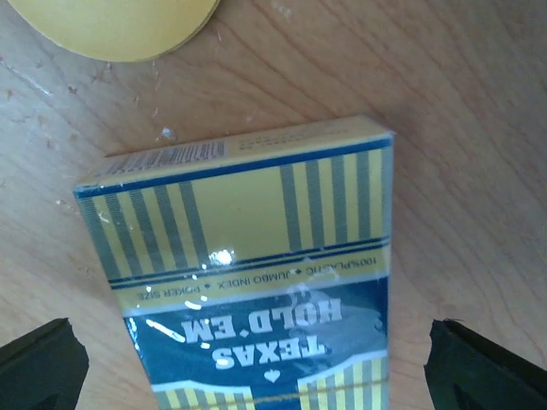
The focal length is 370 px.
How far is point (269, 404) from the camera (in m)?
0.104
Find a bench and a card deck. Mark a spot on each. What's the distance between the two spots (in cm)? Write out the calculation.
Bench: at (475, 105), depth ~ 9.1 cm
Card deck: at (244, 265), depth ~ 8.3 cm
Offset in the image plane ~ 6.9 cm
Depth offset = 9.1 - 8.3 = 0.8 cm
Total distance = sqrt(offset in the image plane**2 + depth offset**2) = sqrt(6.9**2 + 0.8**2) = 6.9 cm
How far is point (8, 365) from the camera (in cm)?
6.7
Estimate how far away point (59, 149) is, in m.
0.091
